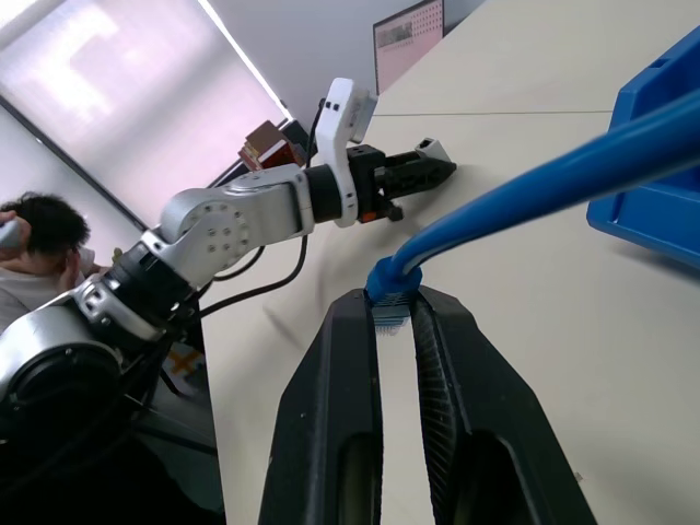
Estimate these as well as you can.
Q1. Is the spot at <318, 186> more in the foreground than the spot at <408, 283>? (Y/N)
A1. N

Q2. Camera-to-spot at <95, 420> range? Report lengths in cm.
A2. approx. 29.0 cm

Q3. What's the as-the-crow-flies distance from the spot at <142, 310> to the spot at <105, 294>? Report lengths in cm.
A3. approx. 2.6 cm

